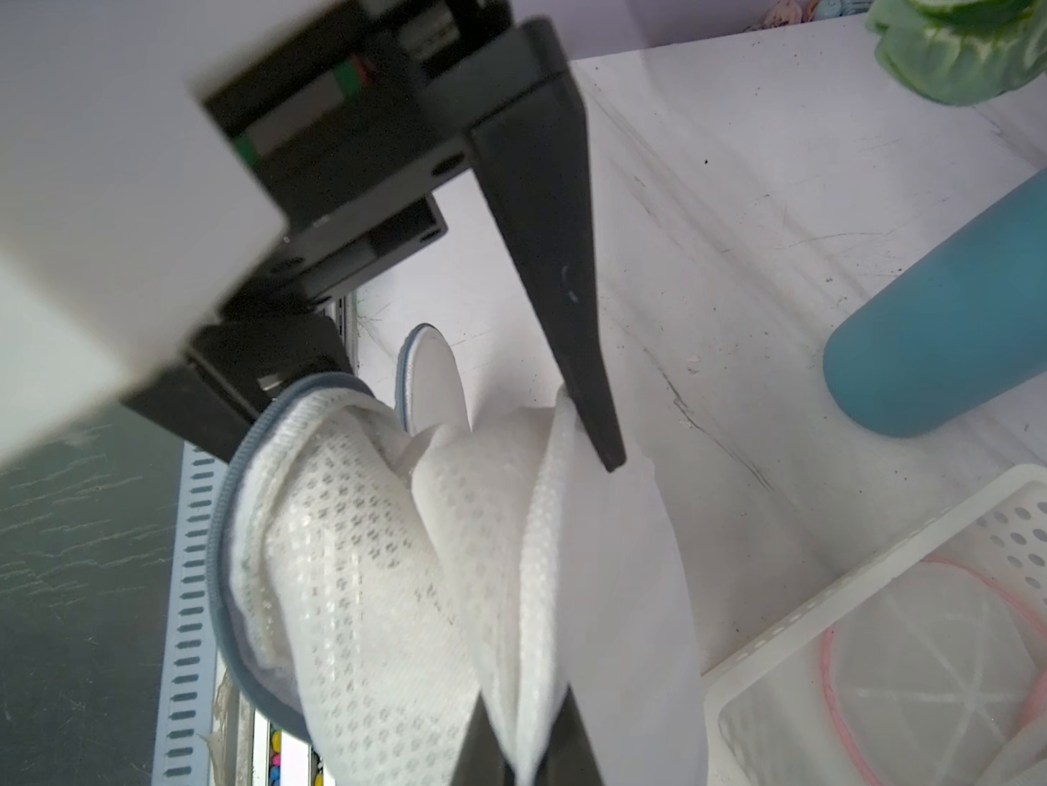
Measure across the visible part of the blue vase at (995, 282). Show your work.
Physical span ≈ 8.6 cm
Edge pixels: (963, 228), (1046, 368)
Span in the image = sqrt((1046 - 963)^2 + (368 - 228)^2) = 163 px
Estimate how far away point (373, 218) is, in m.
0.10
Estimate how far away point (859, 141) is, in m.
0.47
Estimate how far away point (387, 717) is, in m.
0.10
